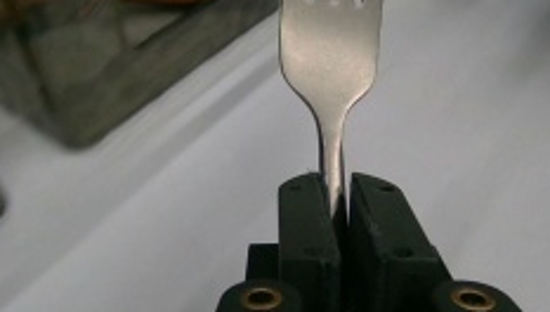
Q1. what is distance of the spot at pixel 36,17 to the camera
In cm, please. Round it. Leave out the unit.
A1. 17

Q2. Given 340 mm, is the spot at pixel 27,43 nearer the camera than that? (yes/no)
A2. Yes.

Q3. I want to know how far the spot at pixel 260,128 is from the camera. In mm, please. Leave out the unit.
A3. 232

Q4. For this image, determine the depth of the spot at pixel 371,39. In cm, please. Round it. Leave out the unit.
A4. 13

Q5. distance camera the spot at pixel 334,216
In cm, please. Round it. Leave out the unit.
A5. 10

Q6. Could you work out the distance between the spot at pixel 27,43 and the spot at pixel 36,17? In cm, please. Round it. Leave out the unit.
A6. 1

